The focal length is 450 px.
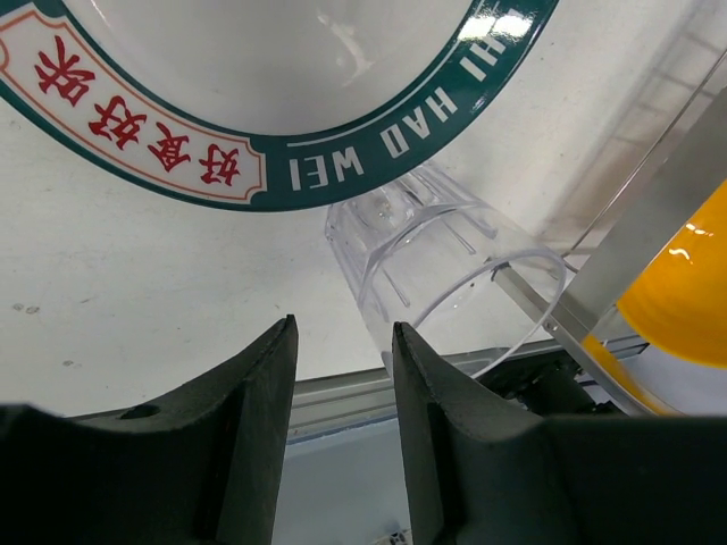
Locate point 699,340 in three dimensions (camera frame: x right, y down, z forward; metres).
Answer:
(0.219, 0.042, 0.285)

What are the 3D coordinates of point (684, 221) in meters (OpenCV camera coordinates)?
(0.170, -0.028, 0.232)

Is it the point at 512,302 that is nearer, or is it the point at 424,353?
the point at 424,353

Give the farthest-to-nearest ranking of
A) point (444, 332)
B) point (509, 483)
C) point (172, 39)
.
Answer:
point (444, 332)
point (172, 39)
point (509, 483)

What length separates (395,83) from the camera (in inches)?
7.07

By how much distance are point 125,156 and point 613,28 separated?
9.33 inches

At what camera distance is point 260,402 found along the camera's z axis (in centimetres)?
9.8

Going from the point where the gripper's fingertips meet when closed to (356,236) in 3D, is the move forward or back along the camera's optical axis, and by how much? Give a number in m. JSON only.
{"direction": "forward", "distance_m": 0.046}

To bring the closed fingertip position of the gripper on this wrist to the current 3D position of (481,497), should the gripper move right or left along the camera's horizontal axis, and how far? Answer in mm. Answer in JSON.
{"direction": "right", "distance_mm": 20}

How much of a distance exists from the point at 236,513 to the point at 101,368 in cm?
18.1

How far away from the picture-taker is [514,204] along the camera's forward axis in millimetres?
288

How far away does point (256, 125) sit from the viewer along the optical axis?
0.17 m

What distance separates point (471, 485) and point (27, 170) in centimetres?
17.1

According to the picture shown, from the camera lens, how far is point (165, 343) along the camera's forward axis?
0.764 feet

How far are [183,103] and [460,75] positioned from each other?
109 mm

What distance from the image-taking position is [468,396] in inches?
3.31

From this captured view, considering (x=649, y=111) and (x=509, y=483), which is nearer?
(x=509, y=483)

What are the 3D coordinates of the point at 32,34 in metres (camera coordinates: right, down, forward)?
(-0.086, -0.063, 0.115)

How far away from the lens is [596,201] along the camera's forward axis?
0.33 m

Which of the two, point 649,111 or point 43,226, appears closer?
point 43,226

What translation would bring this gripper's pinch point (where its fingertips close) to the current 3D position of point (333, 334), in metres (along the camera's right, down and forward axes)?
(-0.013, 0.021, 0.146)

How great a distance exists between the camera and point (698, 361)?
0.28 m

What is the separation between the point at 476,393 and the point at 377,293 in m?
0.09

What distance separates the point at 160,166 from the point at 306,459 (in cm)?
32.8

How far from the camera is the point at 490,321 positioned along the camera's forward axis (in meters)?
0.39

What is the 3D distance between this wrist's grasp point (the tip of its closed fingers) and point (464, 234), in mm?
58

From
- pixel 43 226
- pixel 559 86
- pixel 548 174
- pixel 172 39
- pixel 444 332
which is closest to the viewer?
pixel 172 39
